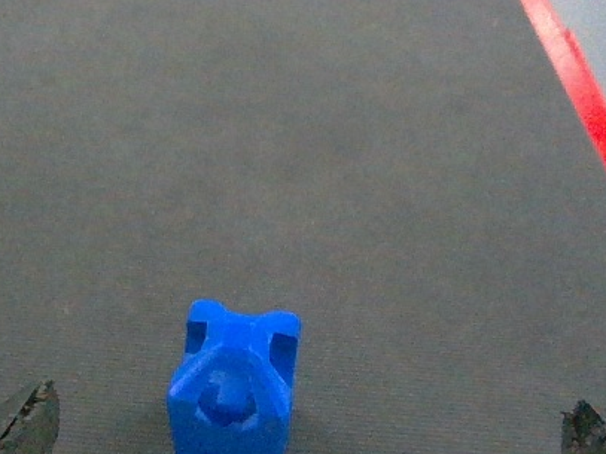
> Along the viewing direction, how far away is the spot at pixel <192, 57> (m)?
About 0.447 meters
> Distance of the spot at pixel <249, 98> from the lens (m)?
About 0.418 meters
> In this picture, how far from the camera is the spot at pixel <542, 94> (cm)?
About 45.8 centimeters
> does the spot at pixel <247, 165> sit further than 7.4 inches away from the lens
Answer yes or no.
Yes
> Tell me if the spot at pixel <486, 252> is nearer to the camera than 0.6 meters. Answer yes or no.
Yes
